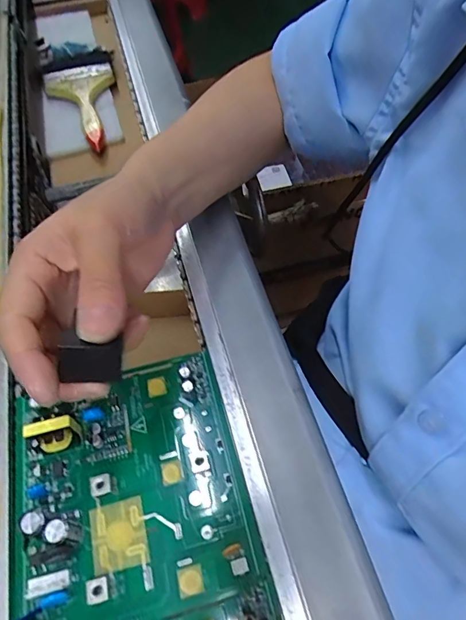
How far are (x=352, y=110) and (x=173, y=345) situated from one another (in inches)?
9.80

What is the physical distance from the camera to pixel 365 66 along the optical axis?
27.2cm

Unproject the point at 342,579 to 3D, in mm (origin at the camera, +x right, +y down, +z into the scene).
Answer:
(52, 127, 209)

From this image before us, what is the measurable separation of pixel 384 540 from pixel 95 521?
18.3cm

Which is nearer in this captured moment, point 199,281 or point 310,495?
point 310,495

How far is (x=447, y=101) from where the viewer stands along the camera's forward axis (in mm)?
232

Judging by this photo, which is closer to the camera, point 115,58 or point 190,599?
point 190,599

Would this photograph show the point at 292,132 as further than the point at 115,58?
No

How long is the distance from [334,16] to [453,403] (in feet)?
0.817

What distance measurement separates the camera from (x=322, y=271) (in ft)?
2.336

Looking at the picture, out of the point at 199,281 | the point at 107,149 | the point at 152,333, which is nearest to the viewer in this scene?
the point at 199,281

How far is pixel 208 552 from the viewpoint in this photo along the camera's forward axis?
0.226m

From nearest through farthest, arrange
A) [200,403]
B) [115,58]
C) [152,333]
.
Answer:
[200,403] → [152,333] → [115,58]

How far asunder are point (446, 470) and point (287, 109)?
0.265 m

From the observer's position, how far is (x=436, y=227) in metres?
0.226

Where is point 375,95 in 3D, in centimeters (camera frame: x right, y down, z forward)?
(8.8, -13.2, 27.3)

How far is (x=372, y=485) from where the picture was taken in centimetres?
30.7

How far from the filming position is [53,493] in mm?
243

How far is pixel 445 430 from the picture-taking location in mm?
205

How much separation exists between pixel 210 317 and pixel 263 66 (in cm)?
21.8

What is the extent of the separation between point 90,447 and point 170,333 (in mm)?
172

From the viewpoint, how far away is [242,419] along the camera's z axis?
25.4 cm

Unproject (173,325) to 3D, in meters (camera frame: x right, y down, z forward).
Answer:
(-0.056, 0.014, 0.415)
